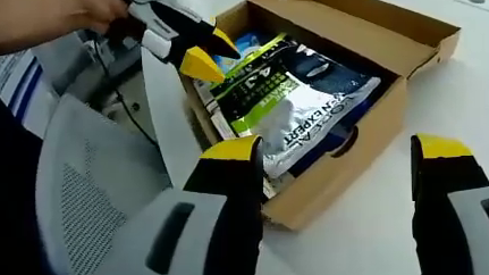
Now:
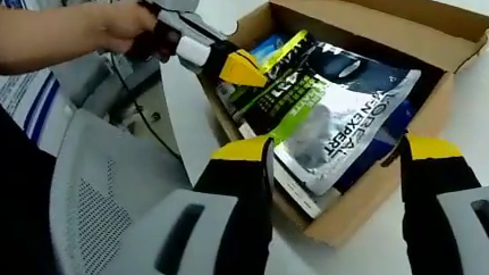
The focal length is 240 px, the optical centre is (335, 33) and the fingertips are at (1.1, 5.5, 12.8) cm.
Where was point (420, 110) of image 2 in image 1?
[369, 110]
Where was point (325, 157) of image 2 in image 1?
[283, 146]
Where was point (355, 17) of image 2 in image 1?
[325, 20]
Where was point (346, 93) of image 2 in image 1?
[311, 92]
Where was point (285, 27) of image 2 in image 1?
[263, 26]
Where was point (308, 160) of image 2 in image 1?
[268, 147]
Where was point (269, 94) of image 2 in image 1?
[243, 86]
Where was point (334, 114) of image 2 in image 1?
[296, 108]
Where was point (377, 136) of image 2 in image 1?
[332, 131]
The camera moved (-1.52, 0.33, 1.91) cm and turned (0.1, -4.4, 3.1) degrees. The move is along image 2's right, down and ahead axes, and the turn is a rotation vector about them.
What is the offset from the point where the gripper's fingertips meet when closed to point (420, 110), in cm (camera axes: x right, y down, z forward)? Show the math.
Match in image 1: (369, 110)
Lens distortion: too large to triangulate
Depth by eye: about 14.9 cm
Right of the camera: about 5.7 cm
Down from the camera: about 5.2 cm
Offset = (right, down, depth) - fingertips = (5.7, 5.2, 14.9) - (1.1, 5.5, 12.8) = (4.6, -0.3, 2.1) cm
If I closed now, would that point be between the fingertips? no
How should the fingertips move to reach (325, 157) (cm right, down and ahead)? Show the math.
Match in image 1: (283, 146)
Lens distortion: too large to triangulate
Depth by eye: about 14.8 cm
Right of the camera: about -0.7 cm
Down from the camera: about 8.4 cm
Offset = (right, down, depth) - fingertips = (-0.7, 8.4, 14.8) - (1.1, 5.5, 12.8) = (-1.8, 2.9, 2.0) cm
If I closed now, would that point be between the fingertips? no
